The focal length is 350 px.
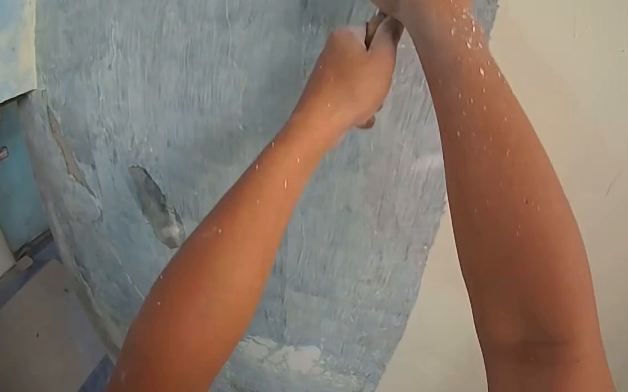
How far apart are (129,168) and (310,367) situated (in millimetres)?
598

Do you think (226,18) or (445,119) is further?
(226,18)

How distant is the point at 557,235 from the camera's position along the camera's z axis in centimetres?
16.8

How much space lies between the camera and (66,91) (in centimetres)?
59.9

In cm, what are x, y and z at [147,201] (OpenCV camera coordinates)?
(-34.6, 1.1, 65.6)

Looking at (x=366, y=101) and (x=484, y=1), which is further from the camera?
(x=484, y=1)

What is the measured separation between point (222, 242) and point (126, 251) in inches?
28.05

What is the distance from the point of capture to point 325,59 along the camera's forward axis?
0.273m

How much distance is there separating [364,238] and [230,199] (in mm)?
309

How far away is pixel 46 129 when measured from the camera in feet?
2.286

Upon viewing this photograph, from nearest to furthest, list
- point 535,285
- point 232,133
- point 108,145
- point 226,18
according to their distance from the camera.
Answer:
point 535,285
point 226,18
point 232,133
point 108,145

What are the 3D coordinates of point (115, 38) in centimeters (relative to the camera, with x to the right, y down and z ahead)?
(-35.9, -27.0, 48.8)

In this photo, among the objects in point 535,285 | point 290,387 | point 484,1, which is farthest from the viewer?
point 290,387

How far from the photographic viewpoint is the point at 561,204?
0.177 m

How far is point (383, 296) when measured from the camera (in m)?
0.559

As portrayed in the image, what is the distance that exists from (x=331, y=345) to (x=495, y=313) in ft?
1.806

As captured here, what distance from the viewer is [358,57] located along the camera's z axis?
25.5cm

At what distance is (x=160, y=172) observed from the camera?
599mm

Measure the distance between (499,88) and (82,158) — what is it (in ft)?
2.700

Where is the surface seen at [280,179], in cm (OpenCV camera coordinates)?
(-2.3, -1.1, 24.0)

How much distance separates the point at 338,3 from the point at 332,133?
21.3 cm

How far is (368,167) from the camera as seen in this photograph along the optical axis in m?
0.454

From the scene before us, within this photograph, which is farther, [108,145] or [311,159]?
[108,145]
